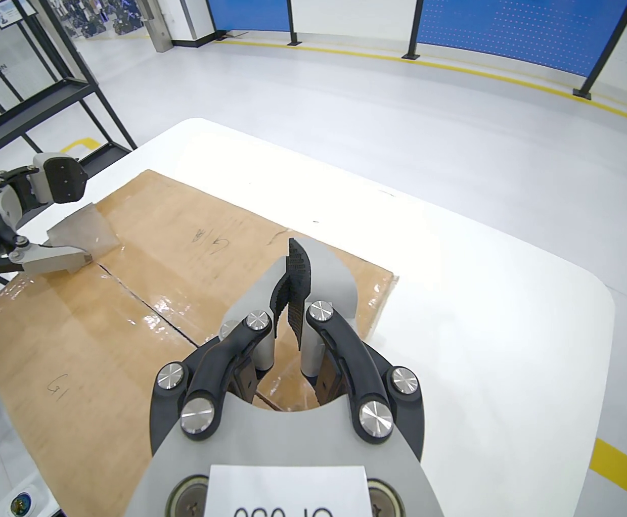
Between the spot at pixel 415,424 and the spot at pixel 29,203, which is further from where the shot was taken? the spot at pixel 29,203
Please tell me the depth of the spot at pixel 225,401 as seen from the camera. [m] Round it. about 0.06 metres
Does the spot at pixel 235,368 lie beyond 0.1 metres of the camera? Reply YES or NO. NO
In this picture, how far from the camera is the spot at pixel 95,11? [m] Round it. about 2.87 metres
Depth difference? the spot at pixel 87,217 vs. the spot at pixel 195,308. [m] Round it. about 0.05 metres
